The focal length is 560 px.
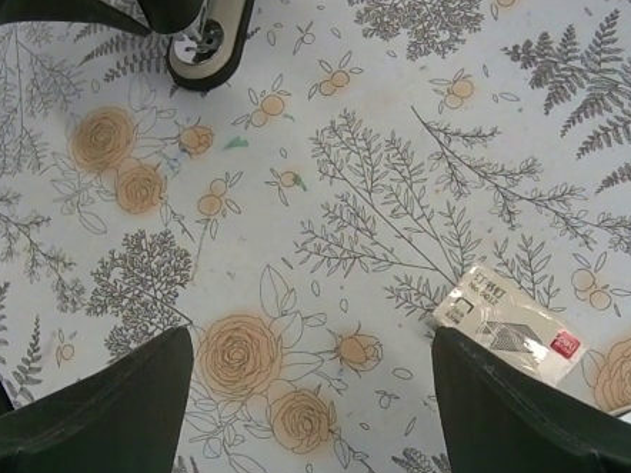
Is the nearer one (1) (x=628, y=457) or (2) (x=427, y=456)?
(1) (x=628, y=457)

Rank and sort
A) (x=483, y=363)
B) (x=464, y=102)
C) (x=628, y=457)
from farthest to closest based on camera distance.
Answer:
(x=464, y=102), (x=483, y=363), (x=628, y=457)

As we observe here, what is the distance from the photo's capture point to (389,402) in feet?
0.766

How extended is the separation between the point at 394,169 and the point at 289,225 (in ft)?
0.185

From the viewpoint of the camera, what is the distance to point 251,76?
0.301 metres

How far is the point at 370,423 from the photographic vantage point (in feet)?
0.763

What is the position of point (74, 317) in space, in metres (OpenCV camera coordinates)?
(-0.121, 0.041, 0.280)

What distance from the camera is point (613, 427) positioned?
8.0cm

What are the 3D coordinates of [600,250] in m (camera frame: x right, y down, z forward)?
(0.119, 0.006, 0.233)

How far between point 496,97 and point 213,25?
0.497 feet

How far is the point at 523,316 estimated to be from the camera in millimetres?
215

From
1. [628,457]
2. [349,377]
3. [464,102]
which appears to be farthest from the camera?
[464,102]

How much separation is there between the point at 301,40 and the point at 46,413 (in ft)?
0.831

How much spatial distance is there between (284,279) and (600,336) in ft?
0.447

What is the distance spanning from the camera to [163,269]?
278 mm

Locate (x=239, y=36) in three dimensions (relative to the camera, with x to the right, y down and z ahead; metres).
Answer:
(-0.041, -0.106, 0.304)

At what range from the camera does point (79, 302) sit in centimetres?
28.3

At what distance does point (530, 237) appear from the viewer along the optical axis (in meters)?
0.241

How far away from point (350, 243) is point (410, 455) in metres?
0.095

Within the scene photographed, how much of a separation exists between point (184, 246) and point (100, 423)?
0.196 m

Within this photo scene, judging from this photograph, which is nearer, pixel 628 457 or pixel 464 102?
pixel 628 457

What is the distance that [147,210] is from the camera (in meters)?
0.290

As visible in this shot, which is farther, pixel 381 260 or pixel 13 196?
pixel 13 196
